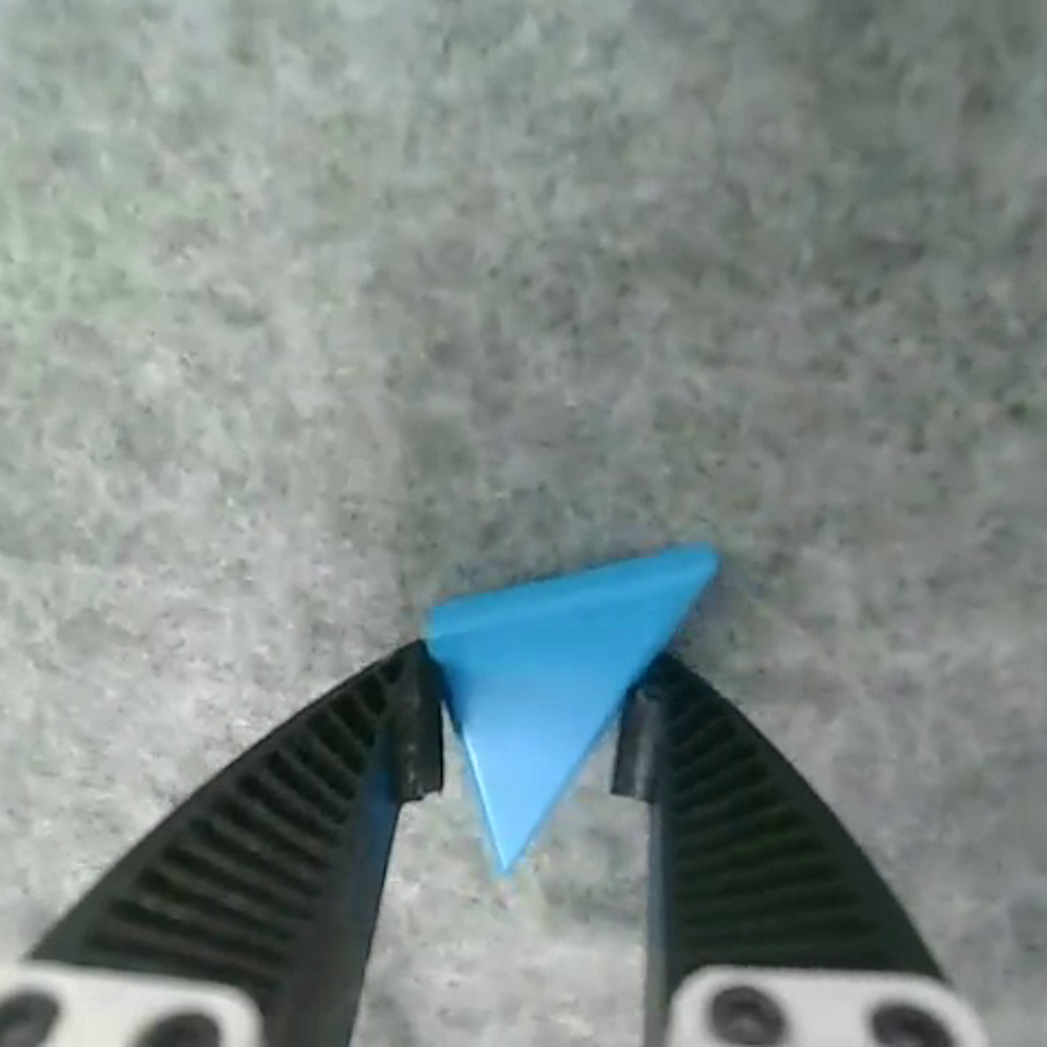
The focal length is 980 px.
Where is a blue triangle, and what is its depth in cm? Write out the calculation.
Location: (559, 642)
Opposite edges: (451, 602), (616, 716)
Apparent size = sqrt((616 - 451)^2 + (716 - 602)^2) = 201 px
Real size ≈ 2.4 cm
Distance = focal length * real size / apparent size = 980 * 2.4 / 201 = 11.7 cm
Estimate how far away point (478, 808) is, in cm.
13.3
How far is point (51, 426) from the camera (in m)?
0.12
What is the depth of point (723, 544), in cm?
11.5
